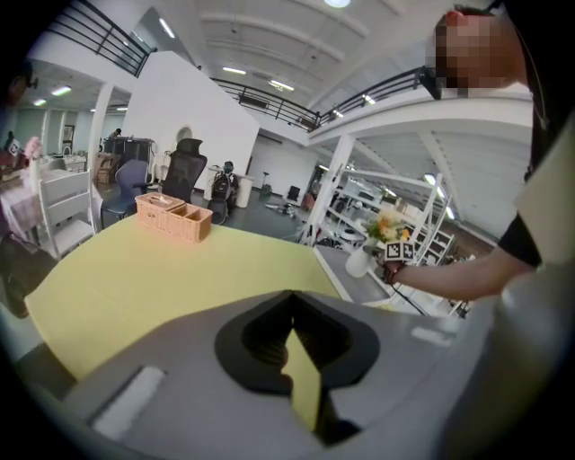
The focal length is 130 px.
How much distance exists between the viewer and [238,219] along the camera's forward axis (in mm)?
2537

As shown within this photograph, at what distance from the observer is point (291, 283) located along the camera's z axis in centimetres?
43.0

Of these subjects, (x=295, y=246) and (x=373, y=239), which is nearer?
(x=373, y=239)

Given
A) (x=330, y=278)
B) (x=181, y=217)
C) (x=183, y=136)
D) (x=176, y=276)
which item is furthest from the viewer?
(x=183, y=136)

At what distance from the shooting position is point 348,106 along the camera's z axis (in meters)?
3.00

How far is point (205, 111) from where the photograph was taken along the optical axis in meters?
2.27

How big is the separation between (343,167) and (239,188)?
237.7cm

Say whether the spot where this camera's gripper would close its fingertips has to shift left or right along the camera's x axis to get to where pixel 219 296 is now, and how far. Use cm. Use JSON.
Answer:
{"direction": "left", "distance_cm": 18.2}

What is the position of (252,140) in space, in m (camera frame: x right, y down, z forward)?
(-0.879, -2.032, 2.896)

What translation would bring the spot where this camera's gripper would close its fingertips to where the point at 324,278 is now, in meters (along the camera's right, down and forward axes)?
(0.133, 0.164, 0.400)

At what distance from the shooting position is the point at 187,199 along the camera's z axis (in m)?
1.11

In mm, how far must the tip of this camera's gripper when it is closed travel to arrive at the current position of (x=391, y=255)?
443

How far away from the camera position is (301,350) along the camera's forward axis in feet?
0.75

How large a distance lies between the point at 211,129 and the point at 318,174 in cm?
487.5

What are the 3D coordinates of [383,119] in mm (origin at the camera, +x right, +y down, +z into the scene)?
(1463, -1640, 1539)

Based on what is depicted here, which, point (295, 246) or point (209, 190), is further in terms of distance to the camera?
point (209, 190)

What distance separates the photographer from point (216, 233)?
54.7 cm

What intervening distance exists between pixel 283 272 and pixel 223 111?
12.151ft

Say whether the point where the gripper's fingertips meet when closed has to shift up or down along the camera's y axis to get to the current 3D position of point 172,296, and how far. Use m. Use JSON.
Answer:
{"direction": "down", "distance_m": 0.111}

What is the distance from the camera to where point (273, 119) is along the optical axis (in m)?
3.90

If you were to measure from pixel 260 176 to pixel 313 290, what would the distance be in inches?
233.52

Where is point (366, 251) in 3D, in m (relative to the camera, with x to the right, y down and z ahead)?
(0.320, 0.110, 0.516)

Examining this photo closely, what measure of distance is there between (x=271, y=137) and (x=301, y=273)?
607.1cm

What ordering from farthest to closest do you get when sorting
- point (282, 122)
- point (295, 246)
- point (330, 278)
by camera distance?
point (282, 122), point (295, 246), point (330, 278)

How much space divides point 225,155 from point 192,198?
1252 mm

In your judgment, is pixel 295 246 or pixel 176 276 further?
pixel 295 246

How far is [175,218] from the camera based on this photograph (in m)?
0.39
